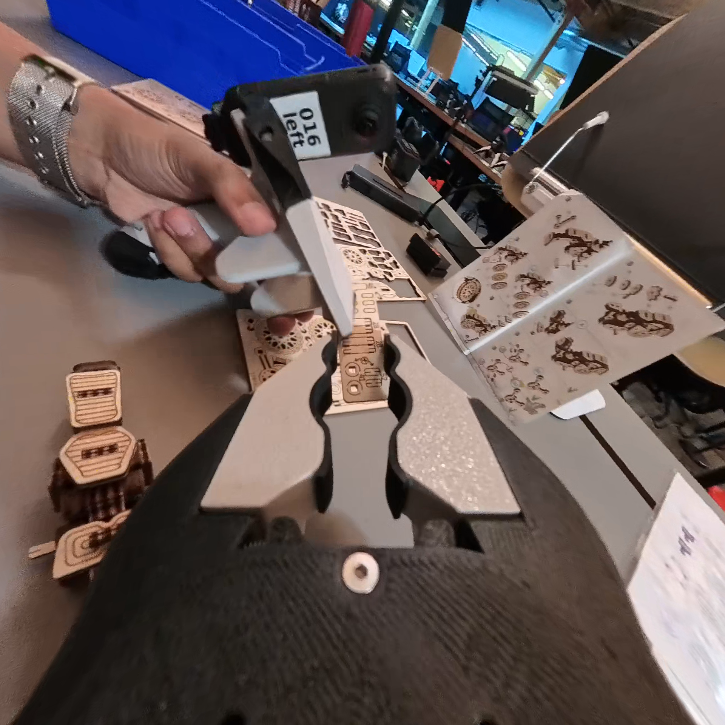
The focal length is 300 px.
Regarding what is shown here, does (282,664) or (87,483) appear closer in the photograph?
(282,664)

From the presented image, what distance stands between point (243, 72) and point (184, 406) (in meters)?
0.43

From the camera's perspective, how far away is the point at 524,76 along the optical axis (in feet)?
16.04

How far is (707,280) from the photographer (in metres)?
0.24

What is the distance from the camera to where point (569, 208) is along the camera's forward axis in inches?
11.06

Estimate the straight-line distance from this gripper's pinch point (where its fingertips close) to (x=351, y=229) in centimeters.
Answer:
28.5

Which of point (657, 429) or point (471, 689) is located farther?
point (657, 429)

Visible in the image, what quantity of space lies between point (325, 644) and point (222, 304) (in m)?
0.21

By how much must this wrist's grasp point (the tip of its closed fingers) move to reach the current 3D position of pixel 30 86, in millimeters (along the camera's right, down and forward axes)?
(-173, -129, 5)

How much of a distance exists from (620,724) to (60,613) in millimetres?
152

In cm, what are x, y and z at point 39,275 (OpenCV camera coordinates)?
(-17.9, -4.8, 16.8)

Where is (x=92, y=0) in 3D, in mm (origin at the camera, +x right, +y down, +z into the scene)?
(-292, -392, 329)

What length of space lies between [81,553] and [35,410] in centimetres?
7.8

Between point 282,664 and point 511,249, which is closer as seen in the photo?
point 282,664

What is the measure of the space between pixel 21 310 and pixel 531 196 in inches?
16.42

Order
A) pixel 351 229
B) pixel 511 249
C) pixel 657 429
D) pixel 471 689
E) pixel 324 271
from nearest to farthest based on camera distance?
pixel 471 689, pixel 324 271, pixel 511 249, pixel 351 229, pixel 657 429

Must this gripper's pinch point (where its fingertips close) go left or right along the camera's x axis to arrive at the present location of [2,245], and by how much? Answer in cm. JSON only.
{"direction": "left", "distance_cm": 20.0}

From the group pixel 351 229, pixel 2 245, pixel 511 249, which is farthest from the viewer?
pixel 351 229

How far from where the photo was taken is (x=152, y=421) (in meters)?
0.15

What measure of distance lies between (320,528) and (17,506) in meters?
0.12

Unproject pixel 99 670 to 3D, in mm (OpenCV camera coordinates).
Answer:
(-35, 41, 40)

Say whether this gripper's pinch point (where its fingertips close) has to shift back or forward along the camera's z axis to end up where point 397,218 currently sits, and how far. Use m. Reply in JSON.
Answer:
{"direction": "forward", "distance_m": 0.352}

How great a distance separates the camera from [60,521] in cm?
11.4

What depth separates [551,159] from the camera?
0.32 metres

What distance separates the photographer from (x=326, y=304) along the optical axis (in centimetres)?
17.1

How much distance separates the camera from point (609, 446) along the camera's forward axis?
352 mm

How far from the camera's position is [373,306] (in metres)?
0.16
